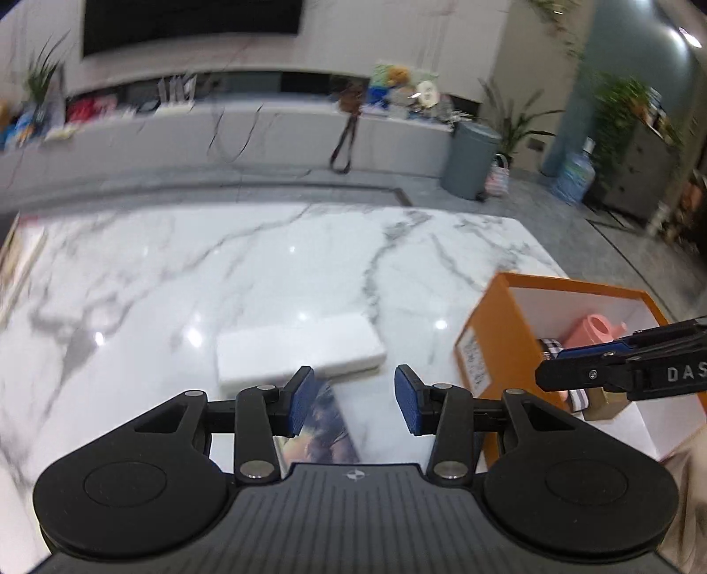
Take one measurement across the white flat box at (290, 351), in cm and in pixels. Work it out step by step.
Physical size ≈ 15.1 cm
Opposite edges: (216, 364), (378, 336)
Size in the image = √((378 − 216)² + (364 − 336)²) = 164 px
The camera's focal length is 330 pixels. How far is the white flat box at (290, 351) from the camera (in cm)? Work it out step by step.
Distance = focal length × physical size / size in the image = 330 × 15.1 / 164 = 30.4 cm
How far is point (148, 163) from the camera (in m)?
1.38
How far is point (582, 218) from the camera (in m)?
1.98
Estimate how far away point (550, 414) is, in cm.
7.6
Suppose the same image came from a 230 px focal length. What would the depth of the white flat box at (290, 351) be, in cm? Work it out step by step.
Distance = focal length × physical size / size in the image = 230 × 15.1 / 164 = 21.2 cm
